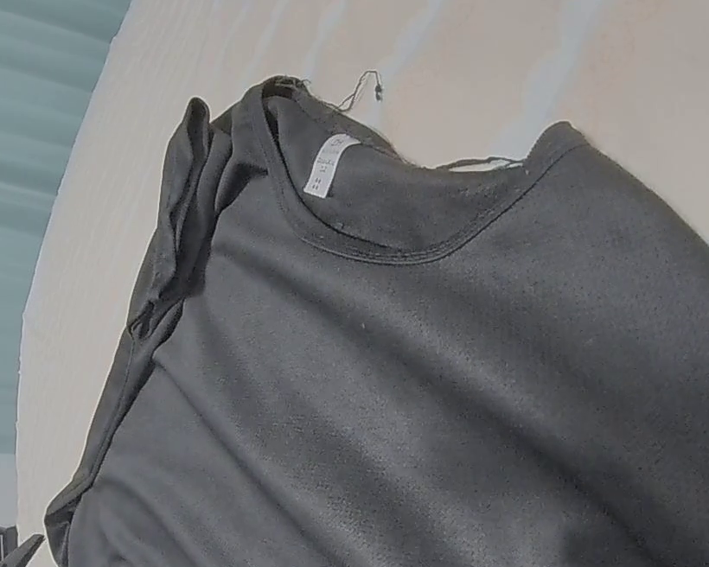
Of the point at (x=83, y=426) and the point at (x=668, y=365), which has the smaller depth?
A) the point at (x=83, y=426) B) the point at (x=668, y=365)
B) the point at (x=668, y=365)
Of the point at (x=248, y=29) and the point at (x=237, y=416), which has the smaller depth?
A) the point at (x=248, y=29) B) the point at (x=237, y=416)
B) the point at (x=237, y=416)
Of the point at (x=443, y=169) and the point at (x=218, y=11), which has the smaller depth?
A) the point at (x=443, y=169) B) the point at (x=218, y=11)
A) the point at (x=443, y=169)
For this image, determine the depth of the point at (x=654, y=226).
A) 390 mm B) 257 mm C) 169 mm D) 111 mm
D) 111 mm
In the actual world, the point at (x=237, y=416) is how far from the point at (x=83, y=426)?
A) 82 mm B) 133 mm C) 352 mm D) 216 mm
C) 352 mm
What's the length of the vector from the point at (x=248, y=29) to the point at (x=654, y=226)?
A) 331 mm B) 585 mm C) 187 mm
A) 331 mm
